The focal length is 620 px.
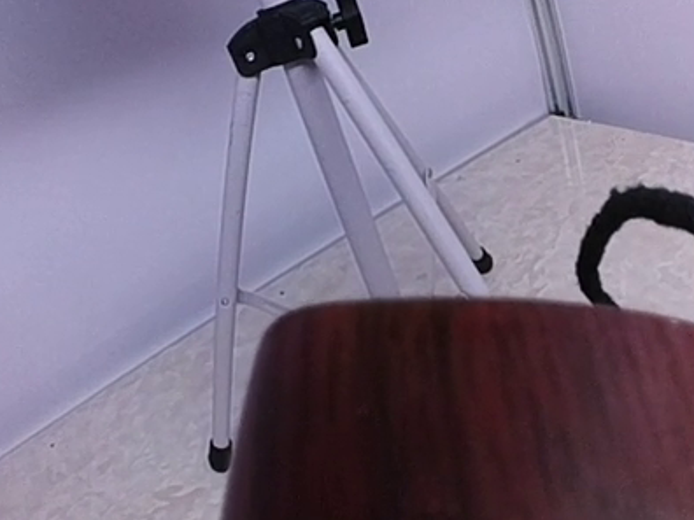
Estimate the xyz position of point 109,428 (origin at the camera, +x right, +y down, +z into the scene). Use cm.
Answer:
(-23.2, 16.0, 55.7)

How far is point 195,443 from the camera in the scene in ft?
1.632

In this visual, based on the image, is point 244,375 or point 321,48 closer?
point 321,48

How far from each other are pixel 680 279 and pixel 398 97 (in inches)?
16.07

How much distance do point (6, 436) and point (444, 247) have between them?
0.553 metres

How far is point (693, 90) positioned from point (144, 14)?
2.100 feet

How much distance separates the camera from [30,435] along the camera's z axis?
60.6 cm

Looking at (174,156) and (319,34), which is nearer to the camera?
(319,34)

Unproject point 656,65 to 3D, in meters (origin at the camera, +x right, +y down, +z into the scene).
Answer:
(0.391, -0.252, 0.697)

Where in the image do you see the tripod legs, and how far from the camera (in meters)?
[321, 142], 0.338 meters

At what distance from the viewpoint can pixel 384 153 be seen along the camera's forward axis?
0.296 metres

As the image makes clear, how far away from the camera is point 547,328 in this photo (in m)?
0.060

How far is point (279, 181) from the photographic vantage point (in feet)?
2.255

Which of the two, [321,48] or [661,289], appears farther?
[661,289]

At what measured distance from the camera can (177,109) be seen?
60.7 centimetres

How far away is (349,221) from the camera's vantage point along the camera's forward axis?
36.4cm

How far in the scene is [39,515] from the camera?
0.479 metres

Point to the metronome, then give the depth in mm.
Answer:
[496,456], 51 mm

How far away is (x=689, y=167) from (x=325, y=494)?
66.6cm
